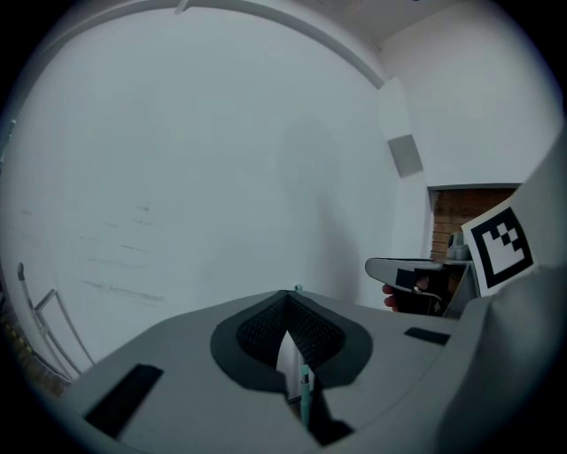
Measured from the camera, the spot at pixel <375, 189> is 479mm away.
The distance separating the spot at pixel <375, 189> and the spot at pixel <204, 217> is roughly 599mm.
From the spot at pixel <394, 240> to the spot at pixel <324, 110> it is 694mm.
